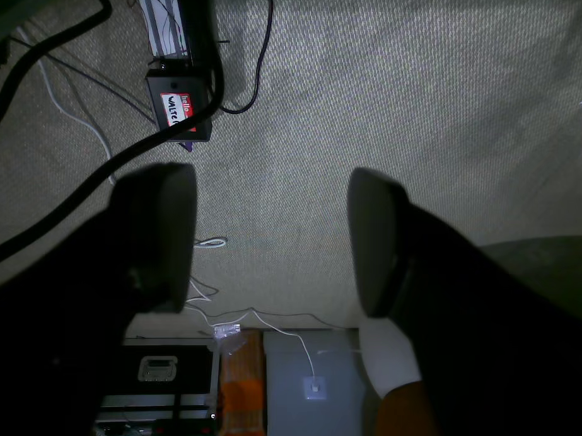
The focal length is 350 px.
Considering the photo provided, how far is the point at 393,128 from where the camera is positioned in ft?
2.341

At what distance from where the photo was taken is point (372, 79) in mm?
636

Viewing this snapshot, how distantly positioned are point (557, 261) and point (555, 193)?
33.8cm

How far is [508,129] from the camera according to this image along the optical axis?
73.6 cm

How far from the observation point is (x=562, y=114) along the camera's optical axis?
0.719 meters

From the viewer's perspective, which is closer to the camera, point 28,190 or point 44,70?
point 44,70

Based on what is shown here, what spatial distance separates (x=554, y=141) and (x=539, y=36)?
0.862 ft

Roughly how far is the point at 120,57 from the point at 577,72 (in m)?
0.816

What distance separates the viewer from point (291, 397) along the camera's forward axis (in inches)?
52.03

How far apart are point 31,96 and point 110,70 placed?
0.537 feet

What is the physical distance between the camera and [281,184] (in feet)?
2.618

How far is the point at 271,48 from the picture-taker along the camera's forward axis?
0.581 metres

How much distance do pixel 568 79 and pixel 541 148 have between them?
15.9 centimetres

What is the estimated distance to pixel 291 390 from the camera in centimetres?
133.7

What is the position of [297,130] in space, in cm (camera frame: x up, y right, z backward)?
(17.5, 1.2, -69.8)

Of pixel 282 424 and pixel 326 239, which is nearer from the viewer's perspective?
pixel 326 239

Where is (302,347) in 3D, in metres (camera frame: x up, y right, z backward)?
(-0.537, 0.044, -1.435)

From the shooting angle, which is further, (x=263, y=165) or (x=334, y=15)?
(x=263, y=165)

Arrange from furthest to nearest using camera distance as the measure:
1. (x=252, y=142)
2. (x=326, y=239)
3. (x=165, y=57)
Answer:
(x=326, y=239)
(x=252, y=142)
(x=165, y=57)

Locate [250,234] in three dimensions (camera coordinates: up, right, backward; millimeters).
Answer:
(-45, -109, -915)

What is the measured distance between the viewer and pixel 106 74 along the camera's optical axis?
0.593 metres

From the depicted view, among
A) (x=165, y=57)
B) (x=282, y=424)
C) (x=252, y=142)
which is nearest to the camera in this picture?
(x=165, y=57)

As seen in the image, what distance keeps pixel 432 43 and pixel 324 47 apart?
0.183 meters
